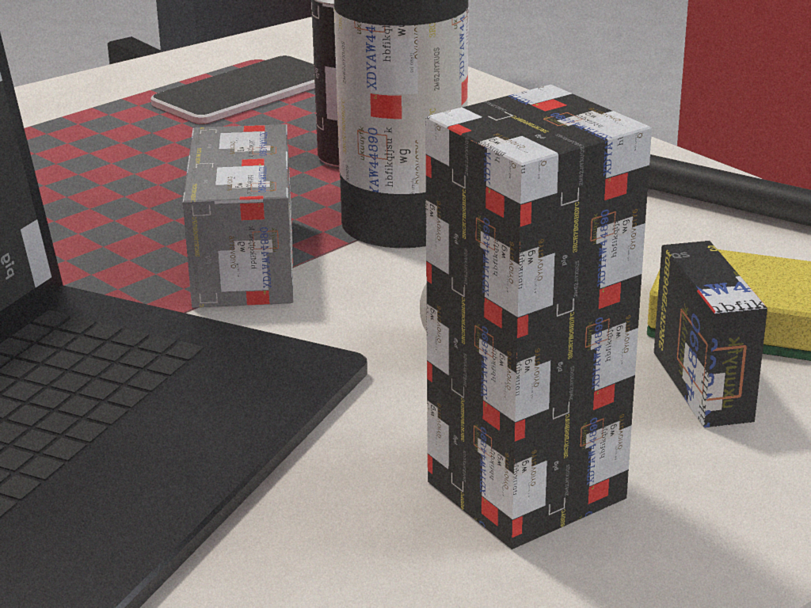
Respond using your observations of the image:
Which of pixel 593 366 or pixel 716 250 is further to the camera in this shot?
pixel 716 250

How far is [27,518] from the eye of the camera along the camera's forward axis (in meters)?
0.732

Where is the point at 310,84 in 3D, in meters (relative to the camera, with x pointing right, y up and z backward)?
(-0.081, 0.189, -1.301)

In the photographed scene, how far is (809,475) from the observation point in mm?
779

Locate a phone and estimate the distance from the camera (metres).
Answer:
[237,90], 1.281 metres

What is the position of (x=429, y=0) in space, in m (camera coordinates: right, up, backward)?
(0.015, 0.190, -0.947)

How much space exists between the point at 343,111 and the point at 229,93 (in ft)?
0.974

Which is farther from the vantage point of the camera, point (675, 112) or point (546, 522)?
point (675, 112)

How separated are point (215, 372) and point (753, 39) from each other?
1.696 meters

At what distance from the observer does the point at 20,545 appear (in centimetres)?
71.2

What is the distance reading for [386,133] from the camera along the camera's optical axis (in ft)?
3.233

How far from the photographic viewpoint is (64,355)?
871 mm

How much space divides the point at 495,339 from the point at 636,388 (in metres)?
0.197

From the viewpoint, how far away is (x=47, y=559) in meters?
0.703

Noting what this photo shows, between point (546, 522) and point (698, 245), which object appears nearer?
point (546, 522)

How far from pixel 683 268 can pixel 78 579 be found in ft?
1.194

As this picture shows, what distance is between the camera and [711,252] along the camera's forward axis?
2.784ft

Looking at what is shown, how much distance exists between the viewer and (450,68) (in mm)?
977
